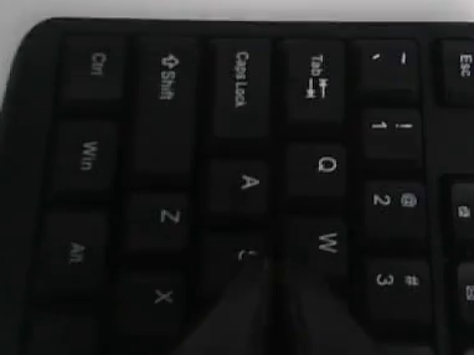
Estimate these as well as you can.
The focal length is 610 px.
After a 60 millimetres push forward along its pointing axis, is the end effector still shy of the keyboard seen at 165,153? No
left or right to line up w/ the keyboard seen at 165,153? left
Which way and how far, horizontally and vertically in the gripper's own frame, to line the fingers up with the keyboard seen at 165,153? 26 millimetres left and 23 millimetres up
